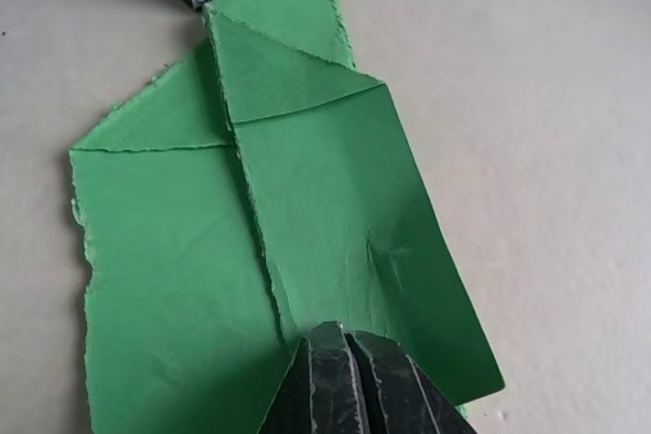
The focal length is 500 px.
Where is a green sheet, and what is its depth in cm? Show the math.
Location: (253, 209)
Endpoints: (94, 269), (417, 171)
Span in pixels = √((417 − 94)² + (269 − 171)²) = 338 px
True span ≈ 7.5 cm
Depth = focal length × true span / span in pixels = 500 × 7.5 / 338 = 11.1 cm
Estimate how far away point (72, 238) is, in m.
0.098
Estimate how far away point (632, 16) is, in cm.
15.2
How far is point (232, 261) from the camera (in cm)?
11.0
